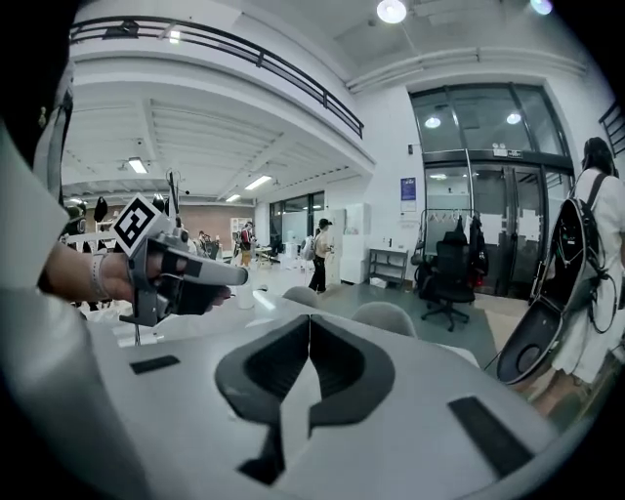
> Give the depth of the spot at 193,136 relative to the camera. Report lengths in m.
1.60
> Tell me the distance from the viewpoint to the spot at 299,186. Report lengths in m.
4.44
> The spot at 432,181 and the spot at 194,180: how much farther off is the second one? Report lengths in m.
0.91
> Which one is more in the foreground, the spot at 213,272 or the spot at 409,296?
spot at 213,272
